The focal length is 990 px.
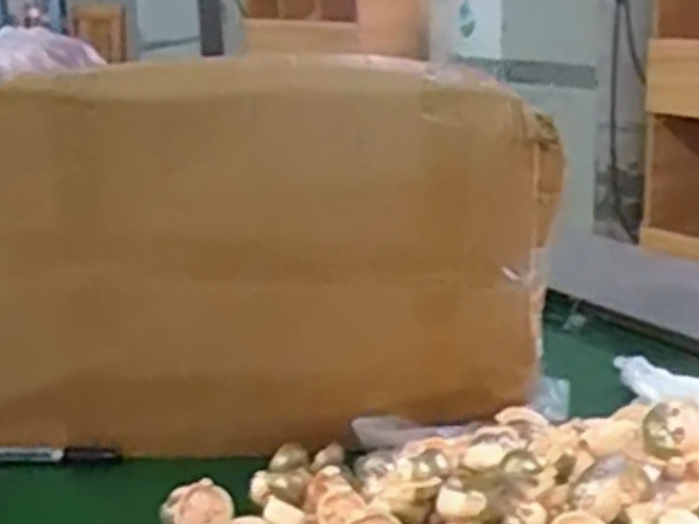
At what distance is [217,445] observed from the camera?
100.9 cm

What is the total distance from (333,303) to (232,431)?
17.2cm

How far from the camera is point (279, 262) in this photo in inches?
36.80

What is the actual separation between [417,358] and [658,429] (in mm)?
256

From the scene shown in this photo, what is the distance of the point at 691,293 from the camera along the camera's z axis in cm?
141.2

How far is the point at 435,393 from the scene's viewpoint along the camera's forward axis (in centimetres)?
97.2

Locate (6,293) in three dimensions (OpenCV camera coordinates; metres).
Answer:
(-0.313, 0.028, 0.919)

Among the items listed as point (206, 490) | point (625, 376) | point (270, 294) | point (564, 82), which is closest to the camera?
point (206, 490)

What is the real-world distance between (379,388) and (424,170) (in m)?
0.220

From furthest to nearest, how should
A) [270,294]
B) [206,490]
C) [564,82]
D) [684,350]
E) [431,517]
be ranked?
[564,82] → [684,350] → [270,294] → [206,490] → [431,517]

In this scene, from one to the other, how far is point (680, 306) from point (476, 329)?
539 millimetres

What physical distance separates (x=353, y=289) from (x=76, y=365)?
10.90 inches

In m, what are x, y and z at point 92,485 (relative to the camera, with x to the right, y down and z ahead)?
(-0.245, 0.213, 0.963)

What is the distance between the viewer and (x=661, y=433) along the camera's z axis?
787 mm

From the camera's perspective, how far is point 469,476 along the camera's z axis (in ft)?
2.760

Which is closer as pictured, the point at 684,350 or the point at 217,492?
the point at 217,492

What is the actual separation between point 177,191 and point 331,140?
147 mm

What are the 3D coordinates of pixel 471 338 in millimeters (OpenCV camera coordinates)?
(118, 74, 955)

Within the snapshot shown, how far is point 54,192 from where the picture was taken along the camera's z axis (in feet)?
2.887

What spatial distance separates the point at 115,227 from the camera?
906mm

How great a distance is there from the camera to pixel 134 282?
93.2 cm

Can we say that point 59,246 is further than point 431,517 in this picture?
Yes

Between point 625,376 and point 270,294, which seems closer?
point 270,294
